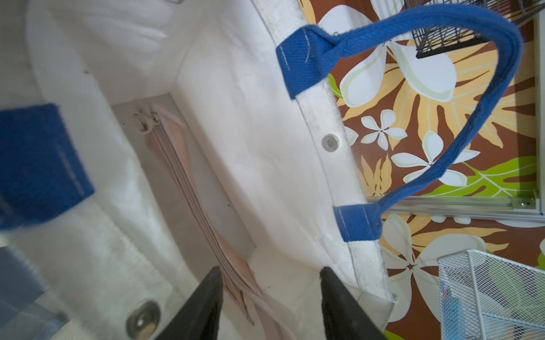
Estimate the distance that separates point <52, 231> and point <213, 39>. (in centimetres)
It's about 16.9 centimetres.

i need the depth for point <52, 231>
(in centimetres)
6.9 centimetres.

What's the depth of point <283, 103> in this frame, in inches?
Estimated at 6.5 inches.

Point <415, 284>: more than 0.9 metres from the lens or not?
Nope.

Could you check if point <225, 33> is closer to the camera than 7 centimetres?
Nope.

